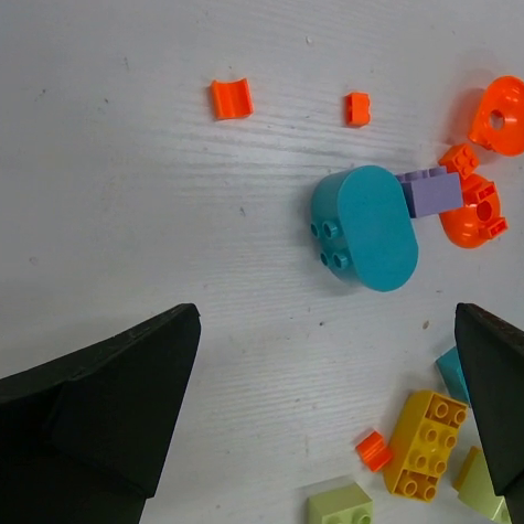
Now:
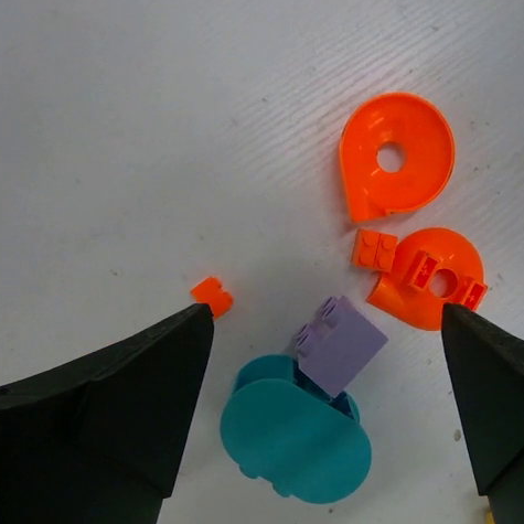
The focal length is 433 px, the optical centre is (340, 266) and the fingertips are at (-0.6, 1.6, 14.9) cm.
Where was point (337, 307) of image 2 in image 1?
[443, 167]
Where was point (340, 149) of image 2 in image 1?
[485, 91]
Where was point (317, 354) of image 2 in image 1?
[420, 183]
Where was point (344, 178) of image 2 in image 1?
[479, 110]
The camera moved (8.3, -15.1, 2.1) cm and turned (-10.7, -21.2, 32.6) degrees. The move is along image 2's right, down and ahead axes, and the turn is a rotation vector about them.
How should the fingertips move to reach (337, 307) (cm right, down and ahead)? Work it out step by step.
In image 1: (443, 167)
Lens distortion: small
With the camera's turn undone = (443, 167) rotated by (10.7, 21.2, -32.6) degrees = (526, -44)
Parallax in y = -44 - 307 = -351 px
Pixels from centre = -44 - 266 = -310 px
Depth = (focal length * move down - pixels from centre * move ahead) / parallax = (433 * (-15.1) - (-310) * 2.1) / (-351) = (-6538.3 - (-651)) / (-351) = -5887.3 / (-351) = 16.8 cm
Right of the camera = (x - centre x) * depth / focal length = (337 - 340) * 16.8 / 433 = -0.1 cm
Down from the camera = (y - centre y) * depth / focal length = (307 - 266) * 16.8 / 433 = 1.6 cm
Offset = (right, down, depth) - fingertips = (-0.1, 1.6, 16.8) - (-0.6, 1.6, 14.9) = (0.5, 0.0, 1.9) cm
Would closing now pinch that exact spot? maybe
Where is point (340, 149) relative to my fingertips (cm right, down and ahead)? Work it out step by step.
In image 1: (485, 91)
Lens distortion: small
With the camera's turn undone = (485, 91) rotated by (10.7, 21.2, -32.6) degrees = (526, -175)
Parallax in y = -175 - 149 = -324 px
Pixels from centre = -175 - 266 = -441 px
Depth = (focal length * move down - pixels from centre * move ahead) / parallax = (433 * (-15.1) - (-441) * 2.1) / (-324) = (-6538.3 - (-926.1)) / (-324) = -5612.2 / (-324) = 17.3 cm
Right of the camera = (x - centre x) * depth / focal length = (340 - 340) * 17.3 / 433 = 0.0 cm
Down from the camera = (y - centre y) * depth / focal length = (149 - 266) * 17.3 / 433 = -4.7 cm
Offset = (right, down, depth) - fingertips = (0.0, -4.7, 17.3) - (-0.6, 1.6, 14.9) = (0.6, -6.3, 2.4) cm
Would closing now pinch that exact spot? no
